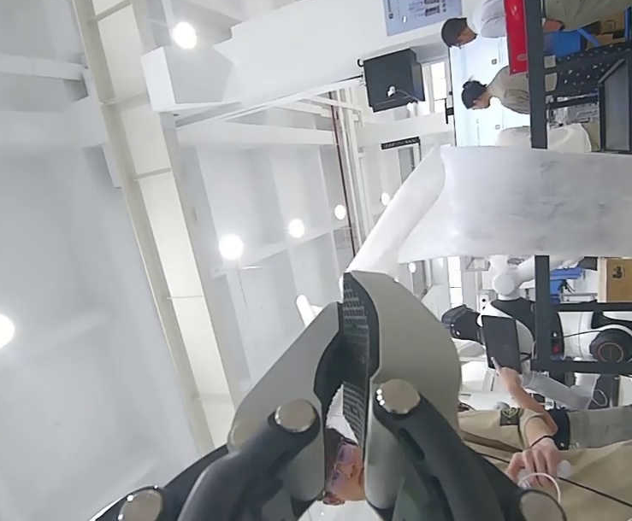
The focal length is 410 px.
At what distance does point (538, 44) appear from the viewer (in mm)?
659

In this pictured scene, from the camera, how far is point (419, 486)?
6.8 centimetres

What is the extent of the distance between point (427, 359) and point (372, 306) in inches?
0.78

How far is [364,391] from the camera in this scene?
0.101 m

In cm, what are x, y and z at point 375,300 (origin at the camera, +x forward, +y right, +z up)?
(10.5, 1.5, -1.1)

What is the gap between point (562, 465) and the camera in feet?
2.430

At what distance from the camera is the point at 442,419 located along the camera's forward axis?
7.5cm

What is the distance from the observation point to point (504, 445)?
0.842 metres

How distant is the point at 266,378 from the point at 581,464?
0.901 m

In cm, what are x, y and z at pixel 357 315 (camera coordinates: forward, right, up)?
(10.8, 1.1, -1.6)

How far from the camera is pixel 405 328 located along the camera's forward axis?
0.098 m

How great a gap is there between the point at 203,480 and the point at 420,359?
50 mm

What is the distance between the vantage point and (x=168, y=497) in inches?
2.80

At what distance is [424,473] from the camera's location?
6.8 cm

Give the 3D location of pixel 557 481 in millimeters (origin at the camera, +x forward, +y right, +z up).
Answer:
(713, 456, -426)
